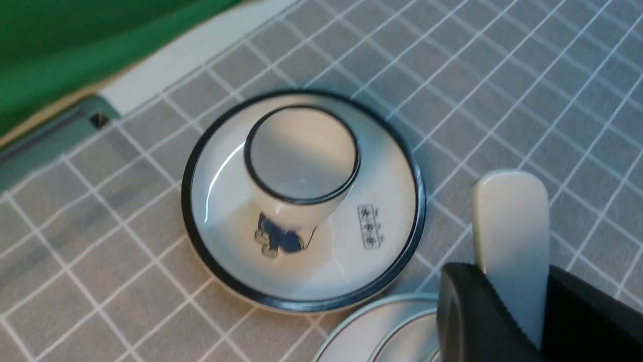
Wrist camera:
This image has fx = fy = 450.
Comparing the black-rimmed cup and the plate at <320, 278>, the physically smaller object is the black-rimmed cup.
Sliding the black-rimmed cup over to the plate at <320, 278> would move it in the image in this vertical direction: down.
